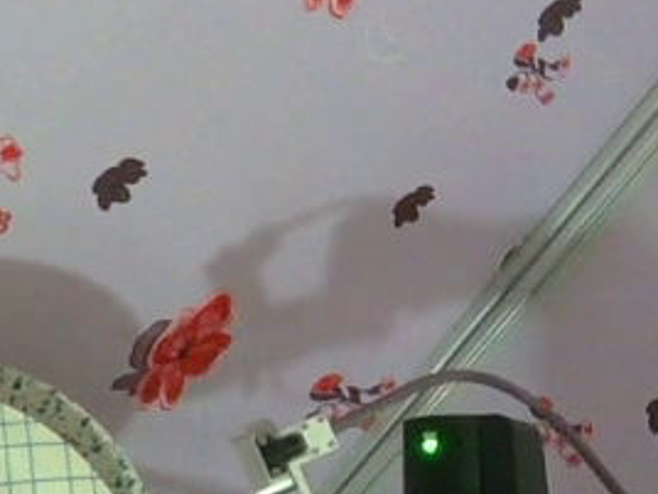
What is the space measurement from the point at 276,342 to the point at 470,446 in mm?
330

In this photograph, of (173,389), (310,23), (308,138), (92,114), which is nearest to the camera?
(92,114)

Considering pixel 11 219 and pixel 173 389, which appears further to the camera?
pixel 173 389

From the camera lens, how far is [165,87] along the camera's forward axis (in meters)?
0.628

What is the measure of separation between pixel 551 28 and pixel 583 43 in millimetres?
43

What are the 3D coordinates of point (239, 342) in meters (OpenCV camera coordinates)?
(-0.075, 0.079, 0.796)

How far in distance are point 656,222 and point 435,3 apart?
0.995 ft

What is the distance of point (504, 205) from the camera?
34.93 inches

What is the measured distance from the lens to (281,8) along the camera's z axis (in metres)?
0.647

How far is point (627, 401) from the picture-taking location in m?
0.856

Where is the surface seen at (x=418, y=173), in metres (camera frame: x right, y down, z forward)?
(0.068, -0.058, 0.804)

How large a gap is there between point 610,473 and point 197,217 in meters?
0.401

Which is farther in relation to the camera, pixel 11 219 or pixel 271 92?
pixel 271 92

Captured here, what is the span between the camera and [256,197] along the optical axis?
72.2 centimetres

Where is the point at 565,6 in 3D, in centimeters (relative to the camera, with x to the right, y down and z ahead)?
(17.5, -18.2, 79.6)

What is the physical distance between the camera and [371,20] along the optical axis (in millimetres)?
695

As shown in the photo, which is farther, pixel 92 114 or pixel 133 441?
pixel 133 441

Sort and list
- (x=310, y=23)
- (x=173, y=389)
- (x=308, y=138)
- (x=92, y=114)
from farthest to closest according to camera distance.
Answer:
(x=173, y=389)
(x=308, y=138)
(x=310, y=23)
(x=92, y=114)

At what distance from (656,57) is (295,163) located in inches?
13.86

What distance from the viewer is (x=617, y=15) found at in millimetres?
833

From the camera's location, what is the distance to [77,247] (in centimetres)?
65.5

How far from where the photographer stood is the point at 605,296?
0.895 metres

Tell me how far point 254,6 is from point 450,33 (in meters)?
0.173
